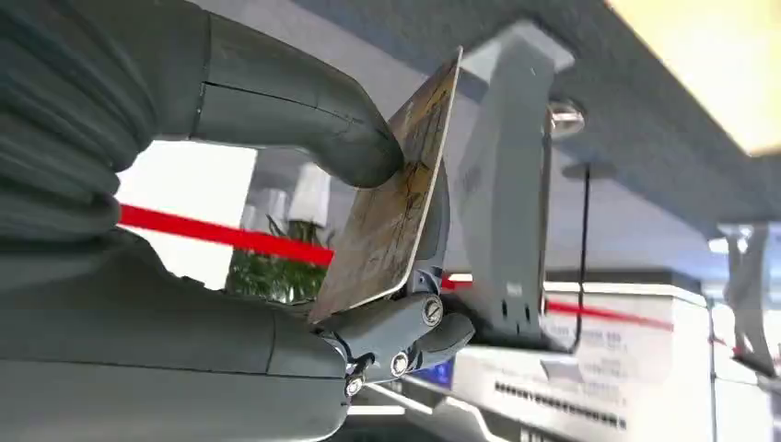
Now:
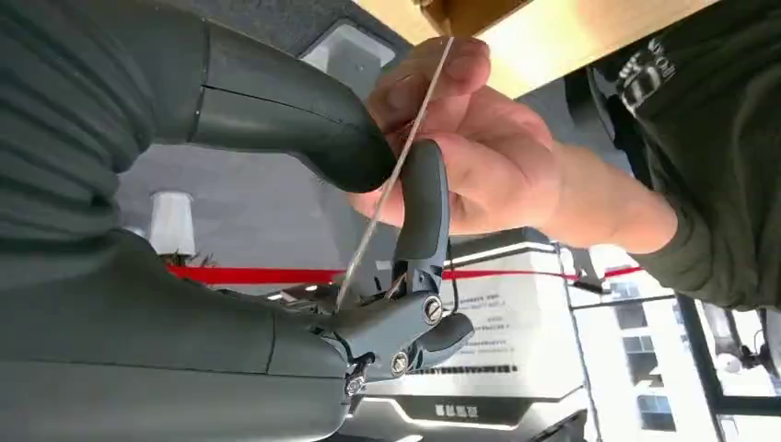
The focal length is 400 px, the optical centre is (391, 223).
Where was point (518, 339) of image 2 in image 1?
[632, 390]
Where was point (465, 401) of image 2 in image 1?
[555, 438]
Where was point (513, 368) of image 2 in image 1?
[621, 422]
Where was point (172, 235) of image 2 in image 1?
[311, 204]
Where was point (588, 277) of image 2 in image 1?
[754, 354]
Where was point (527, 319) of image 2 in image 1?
[651, 373]
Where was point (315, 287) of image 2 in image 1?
hidden
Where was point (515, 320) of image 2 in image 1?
[634, 370]
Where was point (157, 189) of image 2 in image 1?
[306, 160]
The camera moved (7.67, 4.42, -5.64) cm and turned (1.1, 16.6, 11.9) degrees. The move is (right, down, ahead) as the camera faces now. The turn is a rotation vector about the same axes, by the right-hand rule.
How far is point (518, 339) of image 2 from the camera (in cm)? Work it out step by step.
In image 1: (632, 390)
Lens distortion: small
Without the rotation = (632, 390) rotated by (-1.1, -16.6, -11.9) degrees = (521, 342)
Parallax in x = 521 - 518 = 3 px, too small to triangulate
Estimated depth ≈ 545.6 cm
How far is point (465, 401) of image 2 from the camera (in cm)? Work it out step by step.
In image 1: (555, 438)
Lens distortion: small
Without the rotation = (555, 438) rotated by (-1.1, -16.6, -11.9) degrees = (470, 405)
Parallax in x = 470 - 465 = 5 px, too small to triangulate
Estimated depth ≈ 584.8 cm
